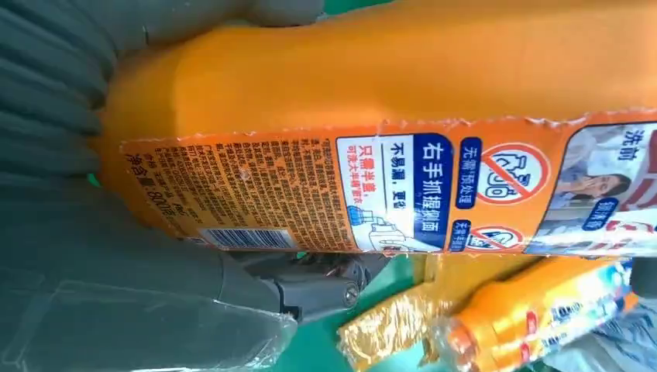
In this picture, how far from the camera is the spot at column 397, row 107? No need to be exact. Tell me briefly. -> Roughly 7 cm.
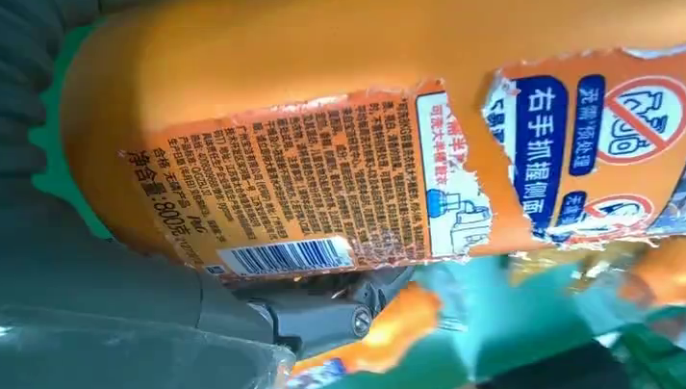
In this picture, how far from the camera is the spot at column 608, row 288? No need to be exact. Tell me briefly. -> Roughly 57 cm.
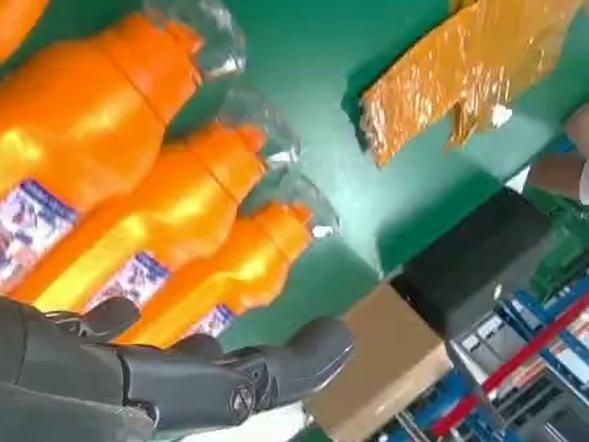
In this picture, how far from the camera is the spot at column 375, row 334? No need to be exact. Tell me briefly. -> Roughly 86 cm.
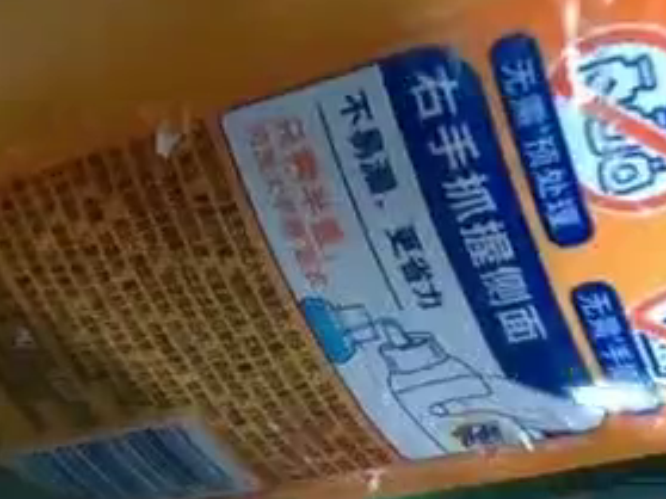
In this picture, how far from the camera is the spot at column 392, row 292? No need to be exact. Tell me briefly. -> Roughly 11 cm.
